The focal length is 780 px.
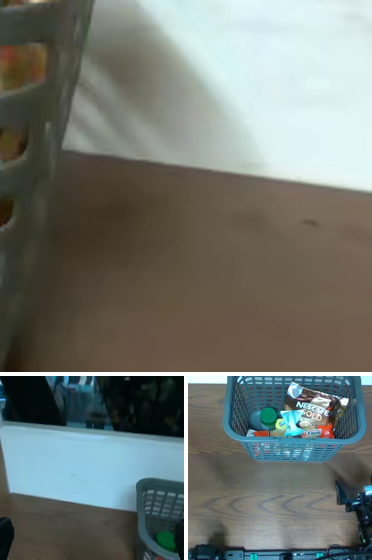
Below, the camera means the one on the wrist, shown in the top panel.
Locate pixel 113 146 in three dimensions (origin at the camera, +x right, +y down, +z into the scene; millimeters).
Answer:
(-61, -32, 643)

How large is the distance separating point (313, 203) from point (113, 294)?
217 millimetres

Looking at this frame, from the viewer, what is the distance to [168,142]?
0.642 metres

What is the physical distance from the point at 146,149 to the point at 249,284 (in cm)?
19.1

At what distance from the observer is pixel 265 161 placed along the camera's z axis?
652 millimetres

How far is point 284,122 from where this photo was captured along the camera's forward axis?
0.639 meters

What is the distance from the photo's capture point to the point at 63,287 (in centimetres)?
44.9

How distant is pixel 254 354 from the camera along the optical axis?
16.83 inches

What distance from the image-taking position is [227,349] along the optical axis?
0.427m

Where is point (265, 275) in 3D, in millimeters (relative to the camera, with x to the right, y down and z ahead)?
(47, 57, 505)

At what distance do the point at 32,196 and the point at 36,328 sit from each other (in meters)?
0.196

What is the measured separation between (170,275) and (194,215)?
89 mm

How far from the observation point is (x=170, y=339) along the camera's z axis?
0.423 m

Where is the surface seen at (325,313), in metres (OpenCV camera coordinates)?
(0.079, 0.076, 0.480)

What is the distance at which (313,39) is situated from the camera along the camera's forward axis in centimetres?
61.3

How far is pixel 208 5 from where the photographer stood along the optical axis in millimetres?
600
